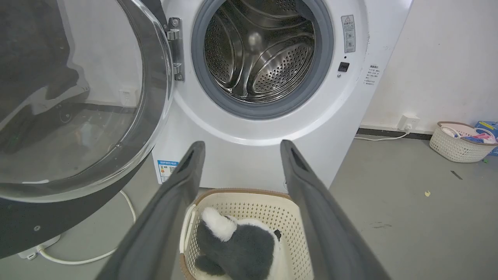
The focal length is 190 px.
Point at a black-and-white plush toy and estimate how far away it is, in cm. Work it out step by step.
Location: (237, 242)
Edges: (197, 243), (280, 247)
Span in the image = √((280 − 197)² + (247 − 243)²) = 83 px
Actual span ≈ 20.3 cm
Depth = focal length × actual span ÷ span in the image = 190 × 20.3 ÷ 83 = 46.5 cm
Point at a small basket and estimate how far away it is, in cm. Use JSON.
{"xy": [263, 205], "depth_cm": 54.3}
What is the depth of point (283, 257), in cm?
51.3
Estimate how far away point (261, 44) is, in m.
0.773
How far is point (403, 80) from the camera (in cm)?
98.9
